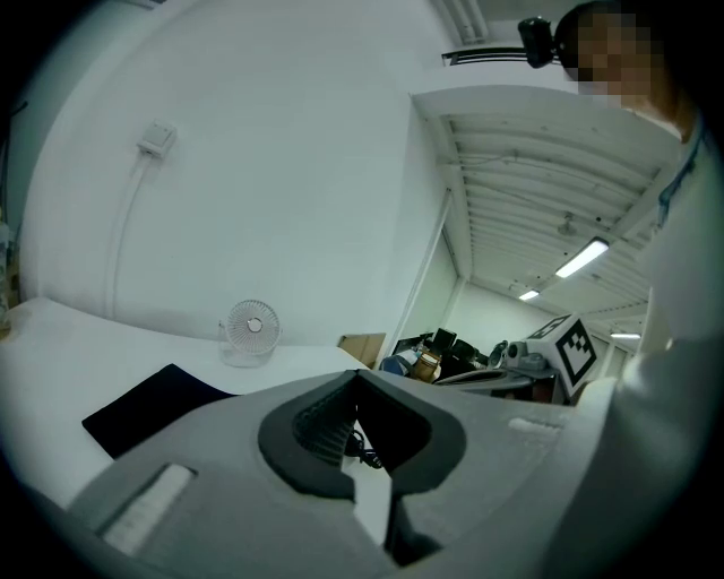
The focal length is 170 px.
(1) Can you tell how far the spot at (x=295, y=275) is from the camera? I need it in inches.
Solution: The camera is 27.4 in from the spot at (x=295, y=275).
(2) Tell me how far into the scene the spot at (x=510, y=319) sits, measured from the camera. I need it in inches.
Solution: Depth: 148.2 in.
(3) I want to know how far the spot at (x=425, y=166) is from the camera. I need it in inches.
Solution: Depth: 49.0 in.
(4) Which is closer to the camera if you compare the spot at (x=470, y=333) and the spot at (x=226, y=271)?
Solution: The spot at (x=226, y=271) sits closer.
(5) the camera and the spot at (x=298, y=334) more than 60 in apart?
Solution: No.
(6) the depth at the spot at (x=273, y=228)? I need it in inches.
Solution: Roughly 22.2 in.
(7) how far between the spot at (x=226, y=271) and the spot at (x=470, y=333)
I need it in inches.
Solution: The distance is about 205.8 in.
